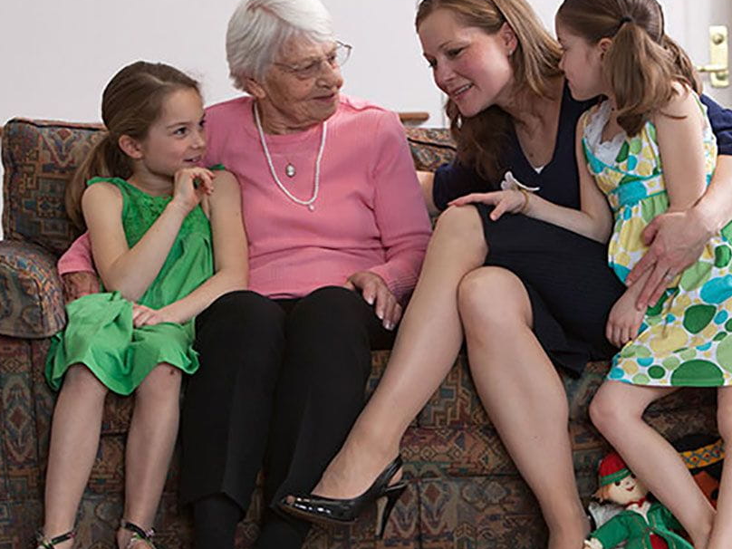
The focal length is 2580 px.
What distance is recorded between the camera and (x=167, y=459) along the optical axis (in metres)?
3.99

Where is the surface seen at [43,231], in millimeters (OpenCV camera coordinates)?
(-596, -80, 4796)

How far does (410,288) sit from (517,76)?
0.41m

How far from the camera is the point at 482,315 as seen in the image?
13.1ft

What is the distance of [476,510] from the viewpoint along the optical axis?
415 cm

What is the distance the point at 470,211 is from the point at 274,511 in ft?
2.05

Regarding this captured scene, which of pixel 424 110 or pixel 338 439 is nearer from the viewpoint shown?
pixel 338 439

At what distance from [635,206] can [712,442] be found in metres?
0.40

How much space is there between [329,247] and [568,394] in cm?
65

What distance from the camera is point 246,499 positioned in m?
3.92

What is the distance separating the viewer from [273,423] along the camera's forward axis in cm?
399

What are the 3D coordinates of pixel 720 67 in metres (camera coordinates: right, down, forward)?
(1.19, -0.69, 8.64)

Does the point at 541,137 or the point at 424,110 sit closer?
the point at 541,137

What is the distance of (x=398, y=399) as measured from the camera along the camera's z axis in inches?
156

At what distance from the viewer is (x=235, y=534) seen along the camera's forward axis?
4.00 m

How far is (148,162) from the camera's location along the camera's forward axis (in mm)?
4556

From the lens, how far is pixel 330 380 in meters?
3.95

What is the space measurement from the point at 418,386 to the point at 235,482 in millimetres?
328

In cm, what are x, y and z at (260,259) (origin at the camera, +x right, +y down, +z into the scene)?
(-19, -3, 458)

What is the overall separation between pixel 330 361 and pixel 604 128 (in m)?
0.62
